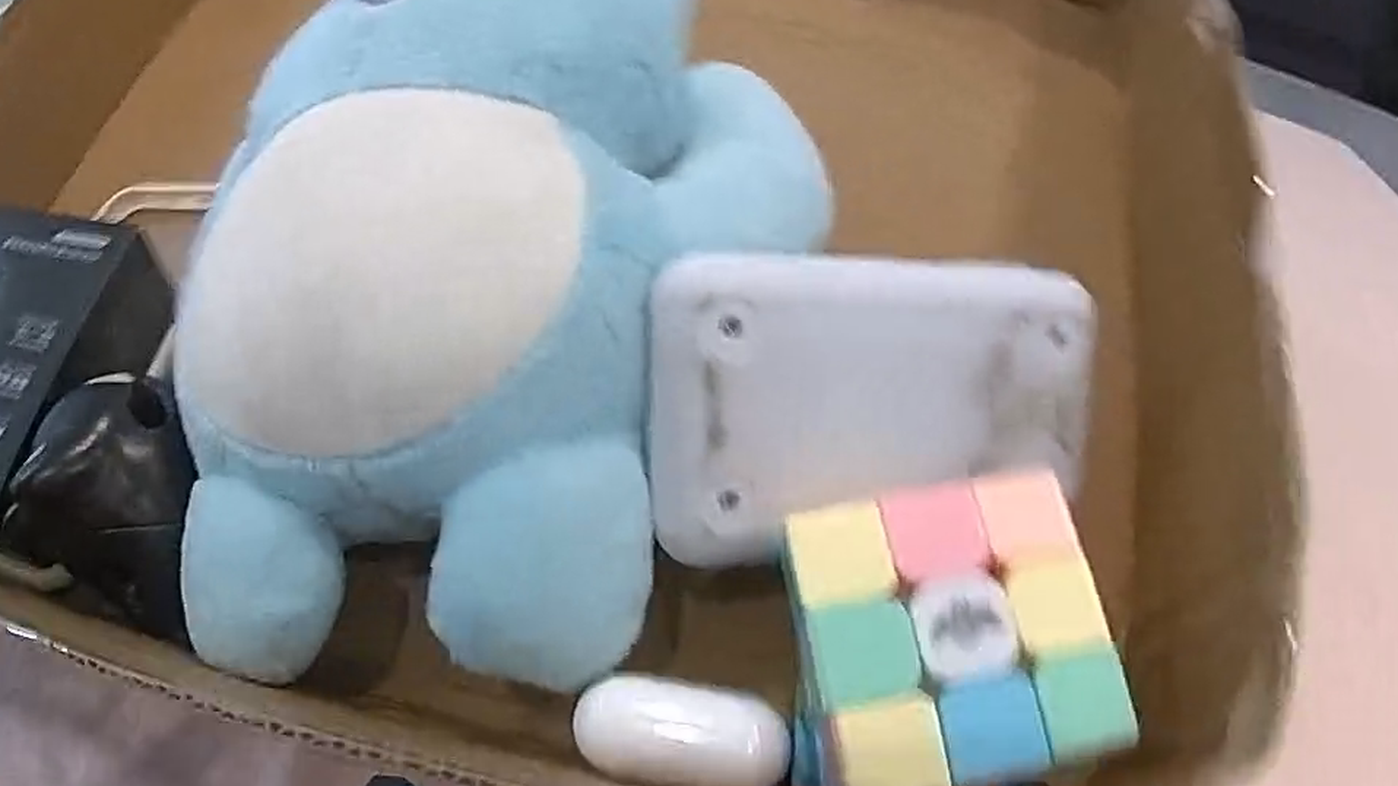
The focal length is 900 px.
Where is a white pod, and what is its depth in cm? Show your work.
Location: (682, 725)
Endpoints: (573, 715), (788, 758)
Span in the image = √((788 − 573)² + (758 − 715)²) = 219 px
Physical span ≈ 4.2 cm
Distance from the camera = focal length × physical span / span in the image = 900 × 4.2 / 219 = 17.3 cm
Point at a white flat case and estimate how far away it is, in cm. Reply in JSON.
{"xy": [869, 401], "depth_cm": 18.5}
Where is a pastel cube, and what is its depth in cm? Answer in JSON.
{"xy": [950, 642], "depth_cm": 15.9}
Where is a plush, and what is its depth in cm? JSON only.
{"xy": [446, 254], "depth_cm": 17.4}
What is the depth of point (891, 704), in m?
0.154
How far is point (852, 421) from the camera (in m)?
0.186
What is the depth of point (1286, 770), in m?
0.224
